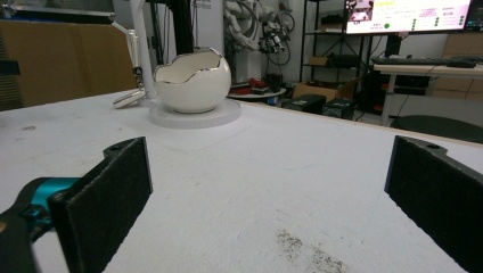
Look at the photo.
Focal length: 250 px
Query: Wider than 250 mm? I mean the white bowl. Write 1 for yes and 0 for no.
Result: 0
